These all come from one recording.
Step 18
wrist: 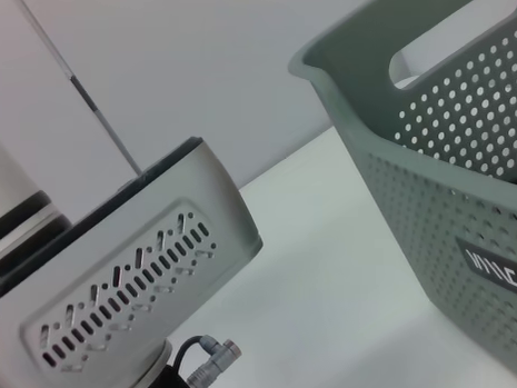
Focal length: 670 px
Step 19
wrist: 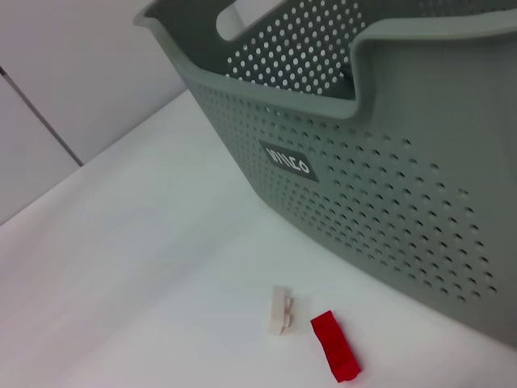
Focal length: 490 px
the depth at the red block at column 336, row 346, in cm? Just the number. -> 30.0
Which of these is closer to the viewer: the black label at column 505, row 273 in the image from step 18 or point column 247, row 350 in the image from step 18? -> black label at column 505, row 273 in the image from step 18
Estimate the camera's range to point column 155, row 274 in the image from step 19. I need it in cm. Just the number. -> 46.0
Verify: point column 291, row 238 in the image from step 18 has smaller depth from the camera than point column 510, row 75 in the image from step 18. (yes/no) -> no
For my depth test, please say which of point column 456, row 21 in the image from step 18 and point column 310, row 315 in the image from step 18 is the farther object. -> point column 456, row 21 in the image from step 18
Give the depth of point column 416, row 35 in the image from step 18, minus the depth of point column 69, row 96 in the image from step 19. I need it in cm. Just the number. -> -28.0
